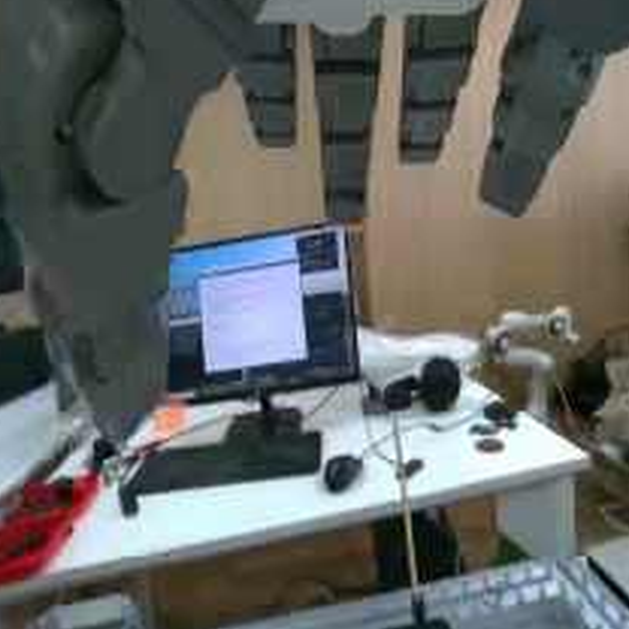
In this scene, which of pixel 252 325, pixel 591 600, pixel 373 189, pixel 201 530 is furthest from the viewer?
pixel 373 189

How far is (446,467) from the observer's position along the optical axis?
0.82 m

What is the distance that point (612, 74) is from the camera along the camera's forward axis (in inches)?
107.64

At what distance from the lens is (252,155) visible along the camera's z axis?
107.44 inches

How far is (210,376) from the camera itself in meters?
1.09

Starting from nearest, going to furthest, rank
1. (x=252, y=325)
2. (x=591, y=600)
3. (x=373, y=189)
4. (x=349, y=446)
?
1. (x=591, y=600)
2. (x=349, y=446)
3. (x=252, y=325)
4. (x=373, y=189)

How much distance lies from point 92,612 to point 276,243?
77.8 centimetres

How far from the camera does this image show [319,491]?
0.81 meters

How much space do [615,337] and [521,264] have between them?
809 mm

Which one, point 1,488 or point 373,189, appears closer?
point 1,488

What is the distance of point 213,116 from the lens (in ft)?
8.83

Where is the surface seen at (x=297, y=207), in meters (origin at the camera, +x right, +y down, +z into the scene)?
(-0.111, -0.543, 2.783)

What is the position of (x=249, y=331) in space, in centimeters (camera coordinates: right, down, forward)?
(-16.9, 3.3, 108.5)

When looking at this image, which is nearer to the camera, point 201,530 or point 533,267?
point 201,530

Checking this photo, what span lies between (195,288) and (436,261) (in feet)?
6.24

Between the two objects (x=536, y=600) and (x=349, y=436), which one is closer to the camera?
(x=536, y=600)

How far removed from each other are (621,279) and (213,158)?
9.422 feet

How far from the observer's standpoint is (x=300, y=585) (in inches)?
69.34

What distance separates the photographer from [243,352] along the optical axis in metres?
1.08

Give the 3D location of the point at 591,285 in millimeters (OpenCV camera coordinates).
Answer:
(1934, -152, 2854)

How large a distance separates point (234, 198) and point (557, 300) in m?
2.28

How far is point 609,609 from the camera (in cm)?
40.5

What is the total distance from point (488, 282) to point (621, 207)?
3.470 feet
